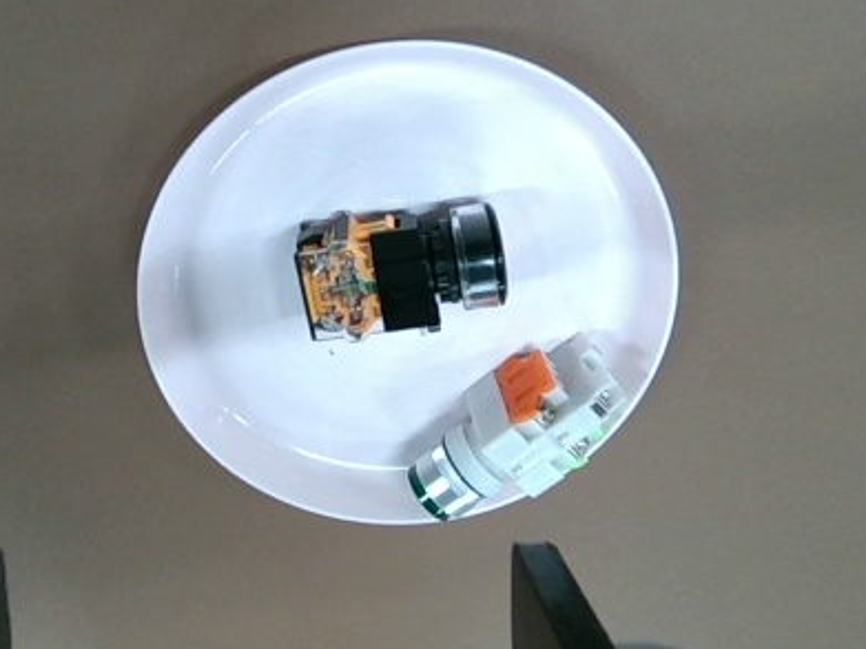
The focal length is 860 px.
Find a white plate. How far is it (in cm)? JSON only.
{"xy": [382, 125], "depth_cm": 28.4}
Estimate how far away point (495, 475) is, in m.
0.31
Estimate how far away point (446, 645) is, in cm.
38.1
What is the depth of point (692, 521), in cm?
35.3
